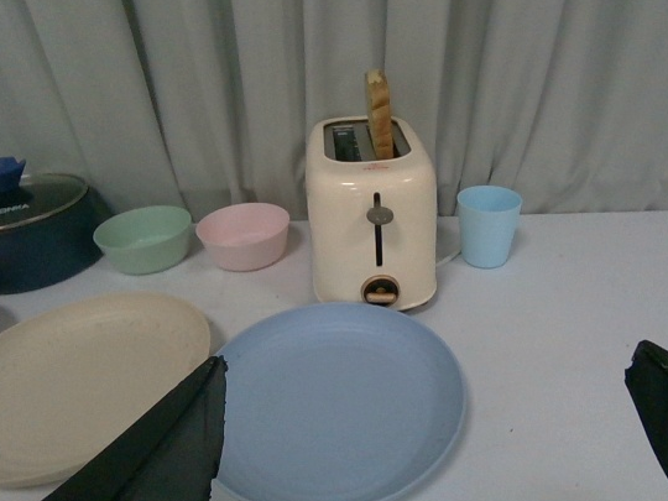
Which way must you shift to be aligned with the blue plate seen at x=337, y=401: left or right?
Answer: Left.
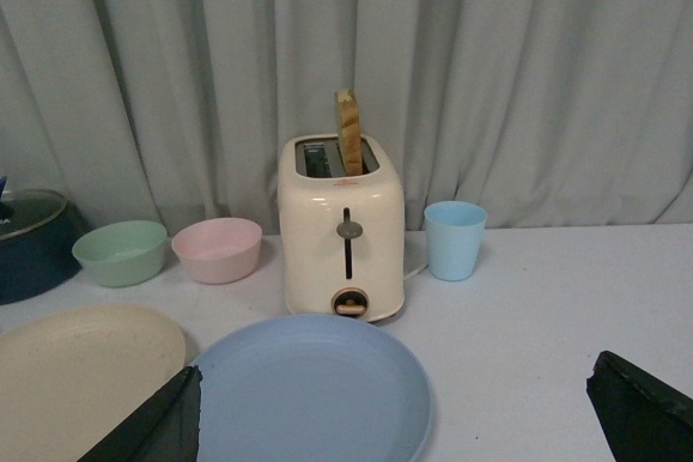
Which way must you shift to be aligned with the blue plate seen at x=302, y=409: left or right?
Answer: Left.
